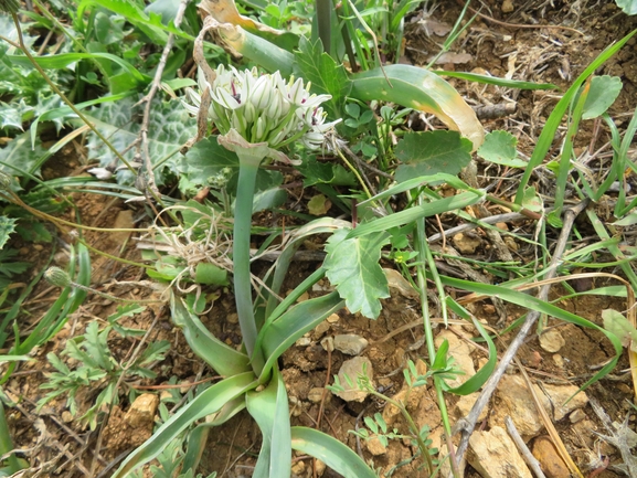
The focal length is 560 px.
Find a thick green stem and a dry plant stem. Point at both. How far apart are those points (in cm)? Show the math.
Thick green stem: at (243, 257), depth ~ 32.0 cm
Dry plant stem: at (518, 339), depth ~ 34.8 cm
Offset across the image ~ 17.6 cm
Depth offset = 34.8 - 32.0 = 2.8 cm
Straight-line distance = sqrt(offset across the image**2 + depth offset**2) = sqrt(17.6**2 + 2.8**2) = 17.8 cm
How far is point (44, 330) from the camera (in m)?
0.424
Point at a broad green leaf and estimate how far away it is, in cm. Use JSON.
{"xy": [543, 309], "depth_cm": 32.5}
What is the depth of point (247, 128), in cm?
30.8
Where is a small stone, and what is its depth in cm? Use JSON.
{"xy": [353, 375], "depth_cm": 35.8}
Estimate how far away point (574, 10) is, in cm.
45.3
